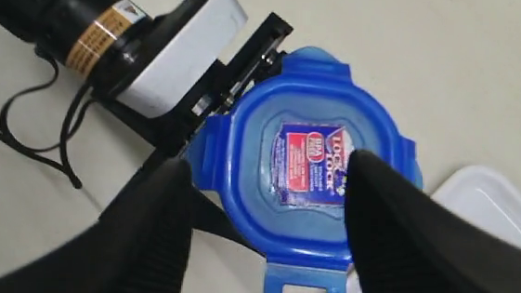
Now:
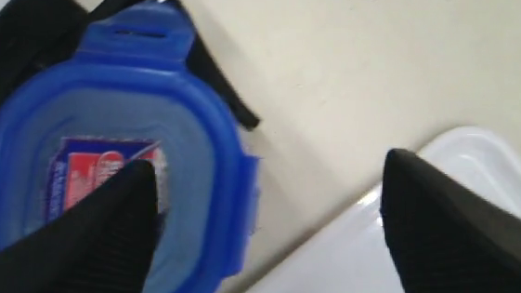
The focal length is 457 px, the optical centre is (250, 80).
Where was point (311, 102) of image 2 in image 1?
hidden
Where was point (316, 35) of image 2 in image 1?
hidden
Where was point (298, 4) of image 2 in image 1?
hidden
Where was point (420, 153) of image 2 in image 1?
[443, 185]
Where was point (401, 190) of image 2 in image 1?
on the gripper
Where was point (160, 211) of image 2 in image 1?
on the gripper
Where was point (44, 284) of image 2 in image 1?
on the gripper
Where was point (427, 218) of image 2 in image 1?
on the gripper
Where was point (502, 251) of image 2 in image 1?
on the gripper
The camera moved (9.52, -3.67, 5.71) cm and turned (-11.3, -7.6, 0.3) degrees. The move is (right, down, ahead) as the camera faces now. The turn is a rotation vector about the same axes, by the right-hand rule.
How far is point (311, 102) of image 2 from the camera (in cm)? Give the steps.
Same point in image 1: hidden, so can't triangulate
Depth by eye ≈ 32.1 cm
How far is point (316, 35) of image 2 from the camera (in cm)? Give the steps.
Same point in image 1: hidden, so can't triangulate
Depth by eye ≈ 32.5 cm
